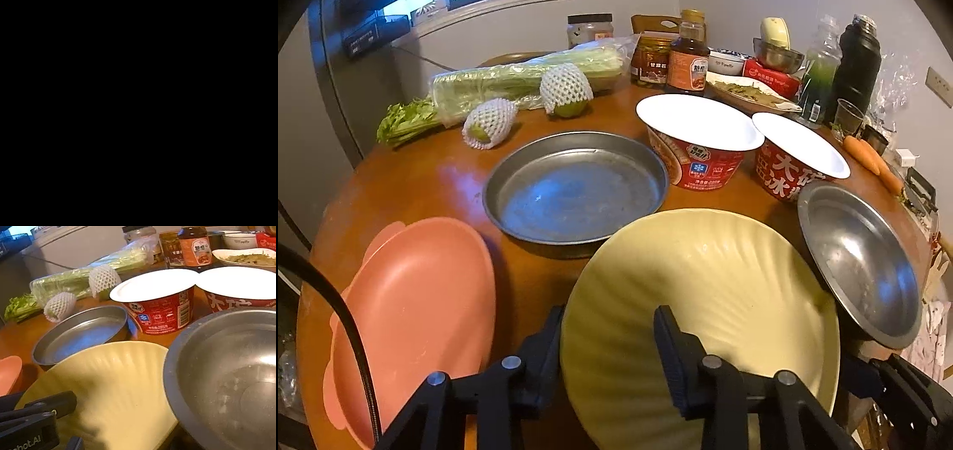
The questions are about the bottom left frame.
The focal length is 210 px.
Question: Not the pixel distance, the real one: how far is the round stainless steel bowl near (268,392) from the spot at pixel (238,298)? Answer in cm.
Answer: Looks like 8.1 cm.

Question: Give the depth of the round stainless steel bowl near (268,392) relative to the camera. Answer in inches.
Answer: The round stainless steel bowl near (268,392) sits about 5.2 in away.

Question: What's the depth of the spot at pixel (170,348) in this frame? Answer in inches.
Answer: Somewhere near 5.4 in.

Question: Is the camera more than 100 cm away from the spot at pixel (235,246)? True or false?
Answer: false

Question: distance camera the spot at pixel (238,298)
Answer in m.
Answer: 0.161 m.

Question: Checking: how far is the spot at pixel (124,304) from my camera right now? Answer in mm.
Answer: Depth: 225 mm.

